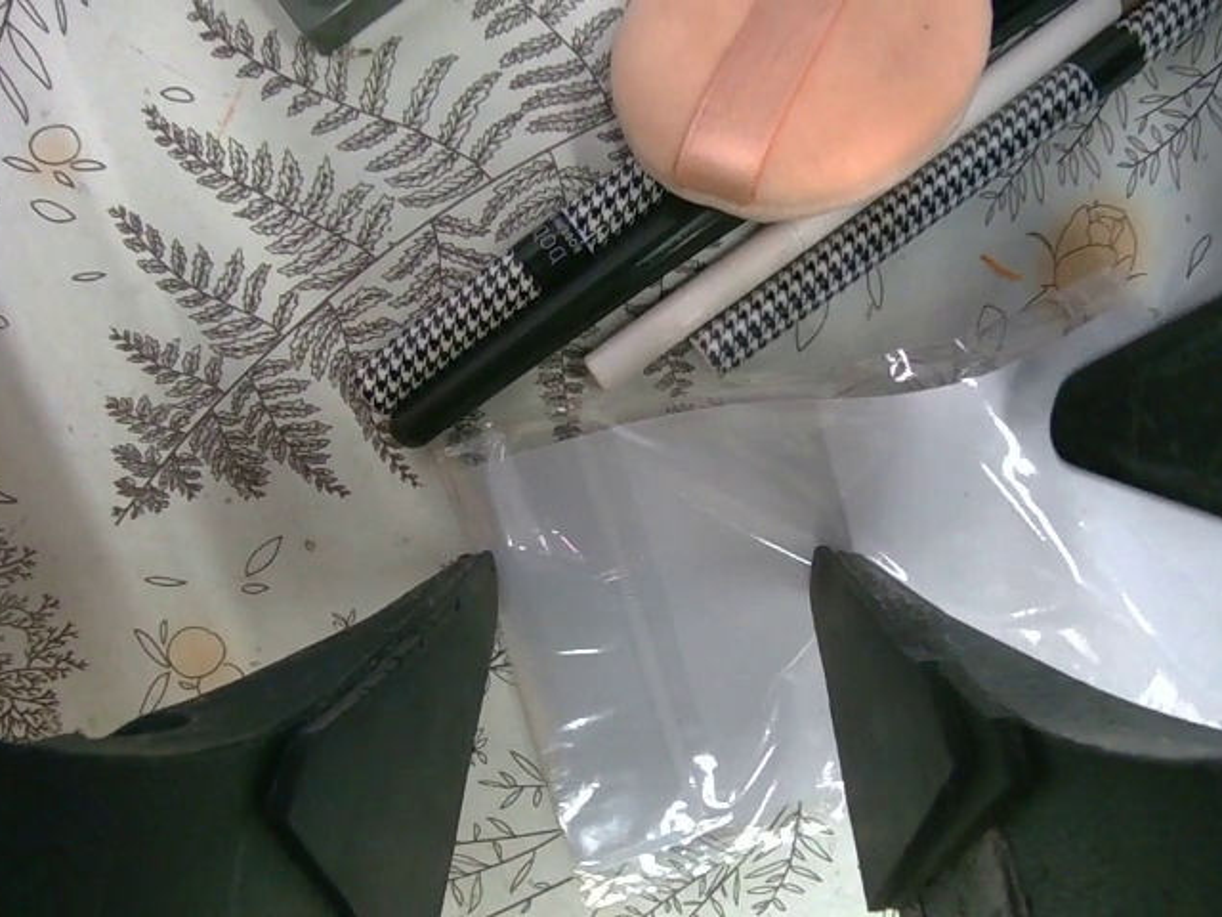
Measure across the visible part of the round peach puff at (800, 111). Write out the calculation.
Physical size ≈ 5.4 cm
Edges: (615, 111), (965, 111)
Apparent size = 965 - 615 = 350 px
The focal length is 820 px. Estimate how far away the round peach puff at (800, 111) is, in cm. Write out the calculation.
Depth = focal length × physical size / apparent size = 820 × 5.4 / 350 = 12.7 cm
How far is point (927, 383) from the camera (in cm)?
15.5
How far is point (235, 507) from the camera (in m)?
0.147
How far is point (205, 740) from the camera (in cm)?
6.4
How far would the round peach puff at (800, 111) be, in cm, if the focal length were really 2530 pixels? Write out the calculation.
Depth = focal length × physical size / apparent size = 2530 × 5.4 / 350 = 39.0 cm
